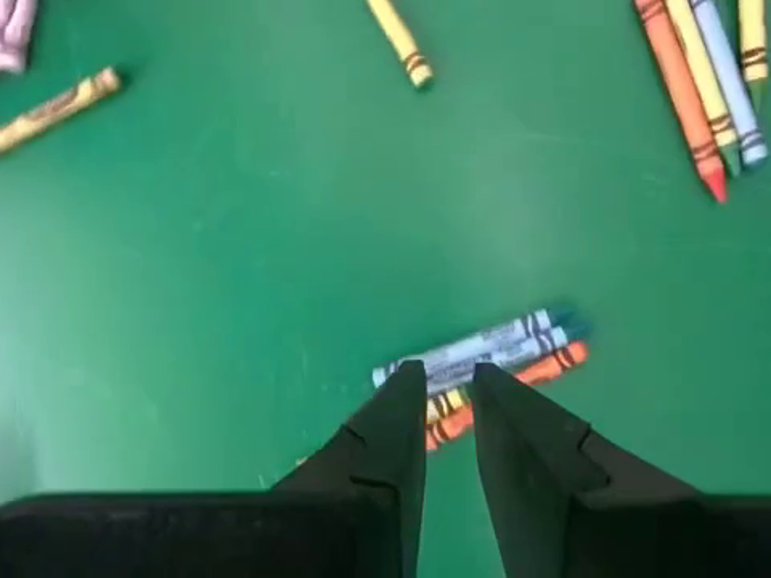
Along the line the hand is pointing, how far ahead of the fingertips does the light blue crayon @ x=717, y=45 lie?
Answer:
12.8 centimeters
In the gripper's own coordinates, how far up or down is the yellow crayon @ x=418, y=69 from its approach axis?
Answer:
6.9 centimeters up
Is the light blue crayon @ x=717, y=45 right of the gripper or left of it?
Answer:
right
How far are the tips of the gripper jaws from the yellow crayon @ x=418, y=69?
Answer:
15.1 centimeters
